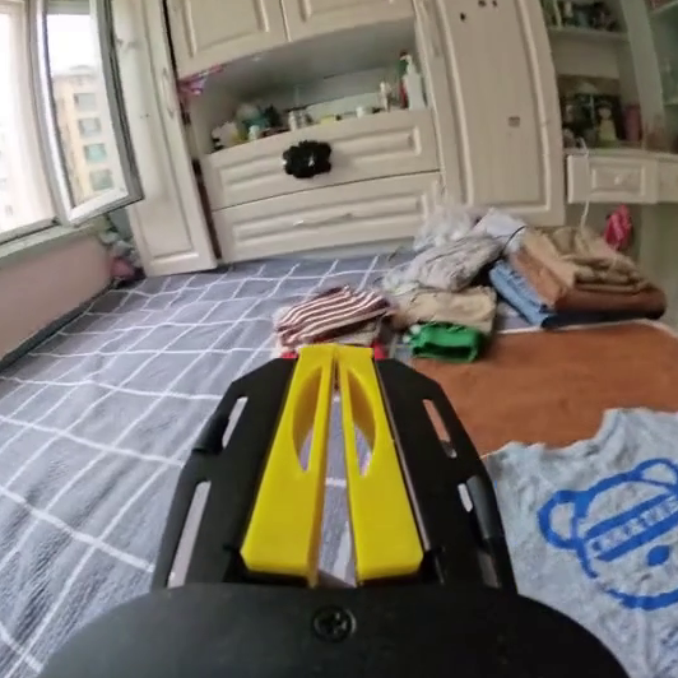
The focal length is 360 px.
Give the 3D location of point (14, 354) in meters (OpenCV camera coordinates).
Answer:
(-2.041, 0.089, 1.702)

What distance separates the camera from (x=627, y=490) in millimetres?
494

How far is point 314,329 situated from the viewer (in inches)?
44.04

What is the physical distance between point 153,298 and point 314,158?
132.6cm

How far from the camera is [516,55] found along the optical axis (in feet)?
4.70

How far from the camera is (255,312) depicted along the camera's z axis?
1653 mm

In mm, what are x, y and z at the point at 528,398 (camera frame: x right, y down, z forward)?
(469, 145, 810)

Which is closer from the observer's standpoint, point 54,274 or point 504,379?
point 504,379

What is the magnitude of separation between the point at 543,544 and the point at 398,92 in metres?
2.24

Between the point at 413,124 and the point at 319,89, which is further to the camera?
the point at 319,89

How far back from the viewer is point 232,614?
0.151ft

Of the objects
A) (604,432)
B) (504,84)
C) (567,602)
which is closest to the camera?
(567,602)

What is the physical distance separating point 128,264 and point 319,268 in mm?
1625

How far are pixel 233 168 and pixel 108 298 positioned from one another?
133.5 centimetres

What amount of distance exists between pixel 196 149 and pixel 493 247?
1.90m

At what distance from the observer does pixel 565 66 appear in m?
1.94

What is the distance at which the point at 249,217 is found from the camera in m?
2.17

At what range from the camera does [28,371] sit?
1502mm

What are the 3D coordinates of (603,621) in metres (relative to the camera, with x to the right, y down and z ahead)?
(0.369, 0.389, 0.318)

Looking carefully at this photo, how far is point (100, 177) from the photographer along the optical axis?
231.1 centimetres

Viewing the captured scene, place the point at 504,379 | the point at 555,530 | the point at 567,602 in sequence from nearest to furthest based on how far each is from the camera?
the point at 567,602
the point at 555,530
the point at 504,379

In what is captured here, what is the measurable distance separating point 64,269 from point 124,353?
1307 mm

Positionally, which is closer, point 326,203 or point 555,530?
point 555,530
